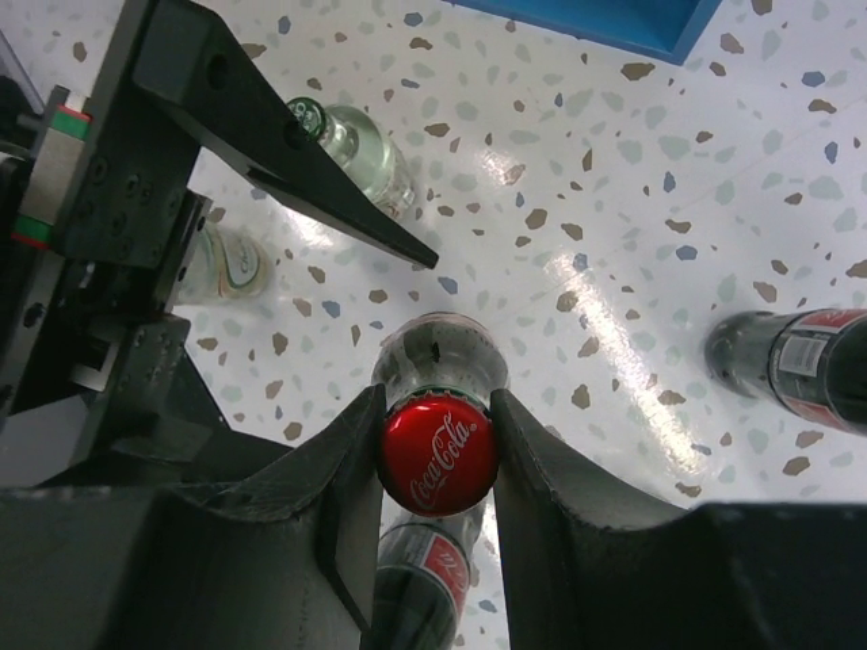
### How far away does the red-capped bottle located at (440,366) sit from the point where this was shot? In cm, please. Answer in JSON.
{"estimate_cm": 15}

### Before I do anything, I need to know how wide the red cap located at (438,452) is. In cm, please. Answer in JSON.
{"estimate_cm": 2}

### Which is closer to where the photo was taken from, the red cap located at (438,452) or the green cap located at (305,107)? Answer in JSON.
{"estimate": "red cap"}

